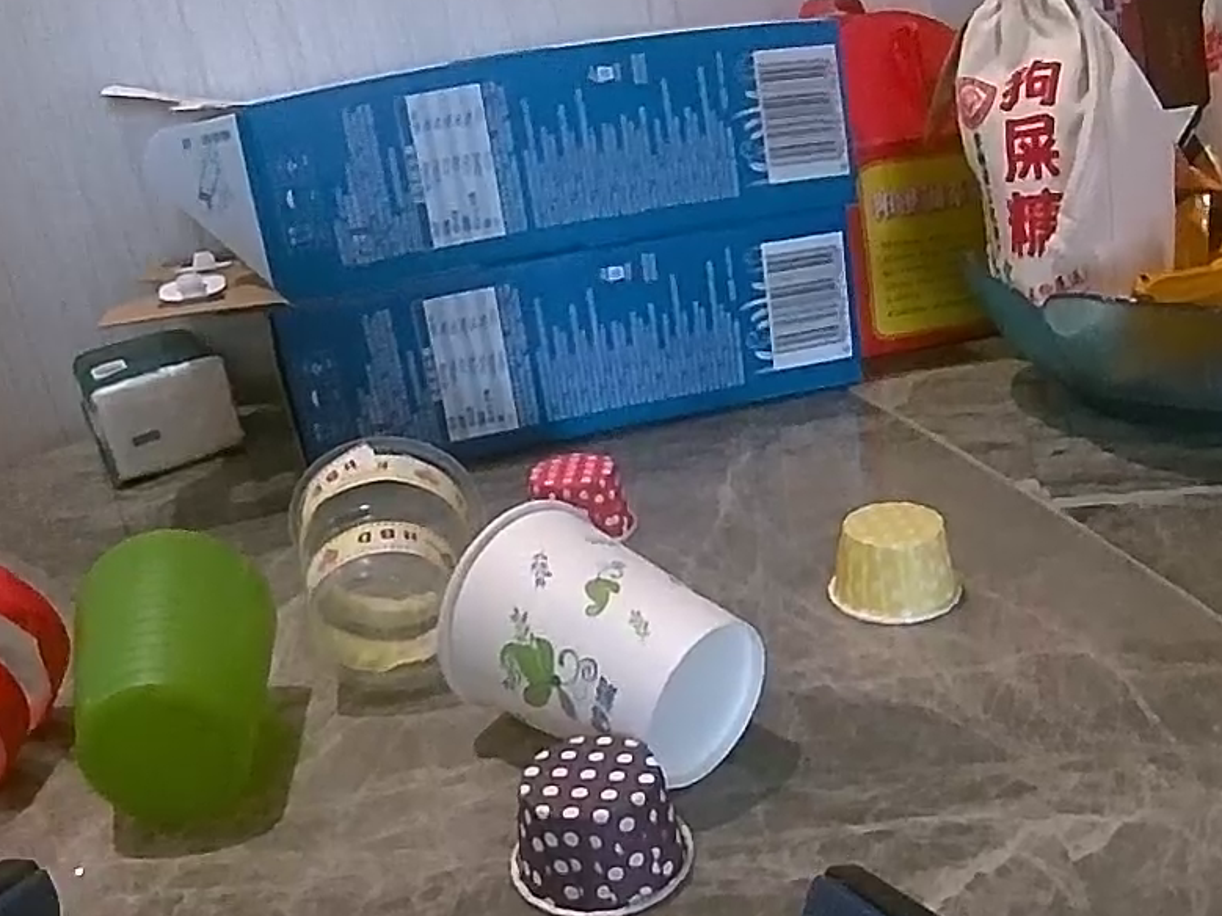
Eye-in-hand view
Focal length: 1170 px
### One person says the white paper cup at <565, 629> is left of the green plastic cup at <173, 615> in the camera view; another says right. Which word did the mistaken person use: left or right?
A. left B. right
A. left

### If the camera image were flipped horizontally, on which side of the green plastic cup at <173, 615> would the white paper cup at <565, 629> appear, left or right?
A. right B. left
B. left

